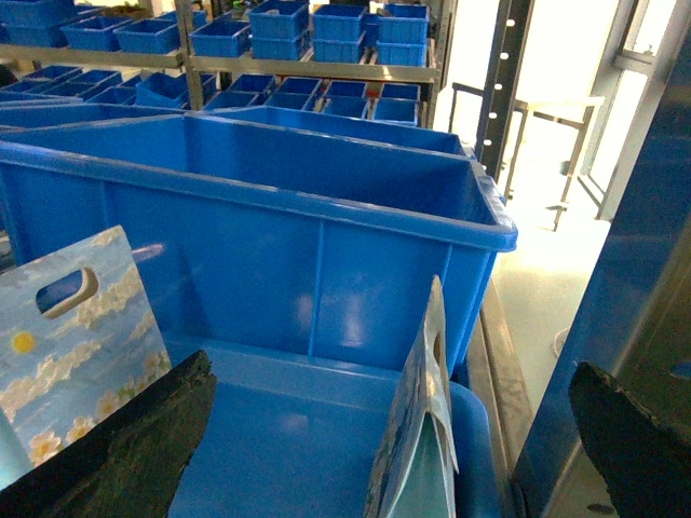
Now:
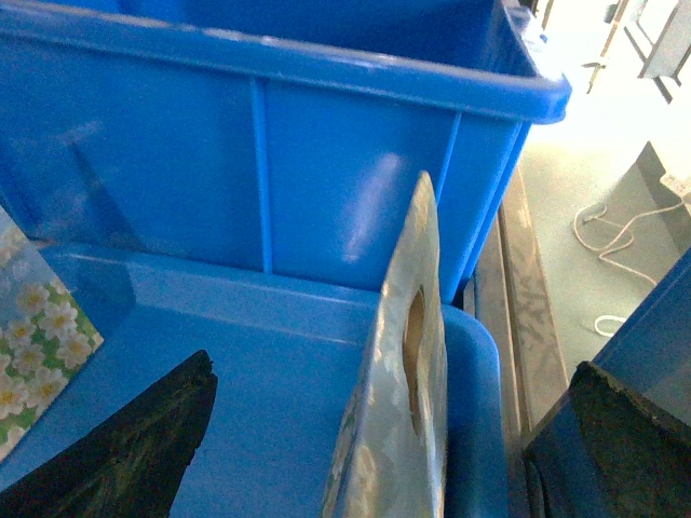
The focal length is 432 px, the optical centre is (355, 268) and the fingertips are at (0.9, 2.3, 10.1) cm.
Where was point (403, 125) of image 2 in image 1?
[415, 251]
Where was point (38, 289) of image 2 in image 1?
[155, 356]
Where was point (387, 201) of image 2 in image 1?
[403, 302]
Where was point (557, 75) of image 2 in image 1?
[512, 221]
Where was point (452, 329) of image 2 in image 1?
[452, 397]
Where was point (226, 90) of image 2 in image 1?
[301, 226]
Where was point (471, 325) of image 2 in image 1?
[465, 393]
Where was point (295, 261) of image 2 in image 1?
[331, 347]
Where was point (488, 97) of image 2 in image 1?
[468, 236]
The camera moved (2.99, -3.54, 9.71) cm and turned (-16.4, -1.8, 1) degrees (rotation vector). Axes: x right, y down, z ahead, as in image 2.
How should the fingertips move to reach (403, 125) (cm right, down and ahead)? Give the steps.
Match in image 1: (415, 251)
Lens distortion: small
With the camera's turn undone = (415, 251) rotated by (16.4, 1.8, -1) degrees = (431, 120)
Parallax in x = 431 − 403 = 28 px
Pixels from centre = 431 − 355 = 76 px
Depth = (focal length × move right − pixels from centre × move ahead) ÷ parallax = (432 × 2.99 − 76 × 9.71) ÷ 28 = (1291.68 − 737.96) ÷ 28 = 553.72 ÷ 28 = 19.8 cm
Right of the camera = (x − centre x) × depth ÷ focal length = (403 − 355) × 19.8 ÷ 432 = 2.2 cm
Down from the camera = (y − centre y) × depth ÷ focal length = (125 − 268) × 19.8 ÷ 432 = -6.6 cm
From the fingertips = (right, down, depth) − fingertips = (2.2, -6.6, 19.8) − (0.9, 2.3, 10.1) = (1.3, -8.9, 9.7) cm
Is that point where the fingertips would close? no
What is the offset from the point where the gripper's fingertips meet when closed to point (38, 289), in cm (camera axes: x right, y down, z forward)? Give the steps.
Match in image 1: (155, 356)
Lens distortion: small
With the camera's turn undone = (155, 356) rotated by (16.4, 1.8, -1) degrees = (175, 234)
Parallax in x = 175 − 38 = 137 px
Pixels from centre = 175 − 355 = -180 px
Depth = (focal length × move right − pixels from centre × move ahead) ÷ parallax = (432 × 2.99 − (-180) × 9.71) ÷ 137 = (1291.68 − (-1747.8)) ÷ 137 = 3039.48 ÷ 137 = 22.2 cm
Right of the camera ≈ -16.6 cm
Down from the camera ≈ 1.1 cm
From the fingertips = (right, down, depth) − fingertips = (-16.6, 1.1, 22.2) − (0.9, 2.3, 10.1) = (-17.5, -1.2, 12.1) cm
Is that point where the fingertips would close? no
